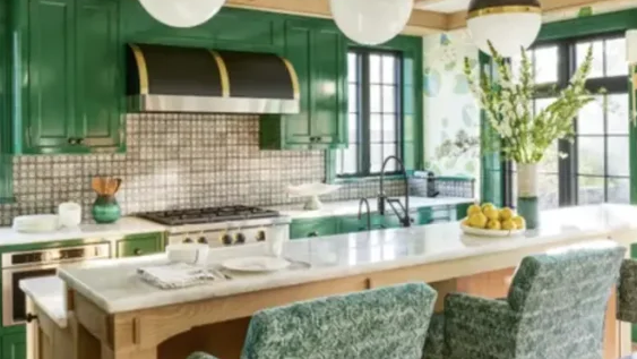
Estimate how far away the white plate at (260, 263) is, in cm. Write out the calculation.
Edge pixels: (220, 266), (290, 262)
True span: about 22.7 cm
Span in pixels = sqrt((290 - 220)^2 + (266 - 262)^2) = 70 px
Focal length: about 650 px
Depth = focal length * true span / span in pixels = 650 * 22.7 / 70 = 210.8 cm
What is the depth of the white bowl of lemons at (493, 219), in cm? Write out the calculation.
Edge pixels: (460, 221), (526, 224)
True span: about 28.1 cm
Span in pixels = sqrt((526 - 460)^2 + (224 - 221)^2) = 66 px
Depth = focal length * true span / span in pixels = 650 * 28.1 / 66 = 276.7 cm
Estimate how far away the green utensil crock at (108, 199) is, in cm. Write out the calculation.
Edge pixels: (106, 175), (106, 224)
True span: about 31.4 cm
Span in pixels = 224 - 175 = 49 px
Depth = focal length * true span / span in pixels = 650 * 31.4 / 49 = 416.5 cm
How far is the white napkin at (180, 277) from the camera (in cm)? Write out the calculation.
Edge pixels: (140, 278), (219, 273)
True span: about 23.8 cm
Span in pixels = sqrt((219 - 140)^2 + (278 - 273)^2) = 79 px
Depth = focal length * true span / span in pixels = 650 * 23.8 / 79 = 195.8 cm
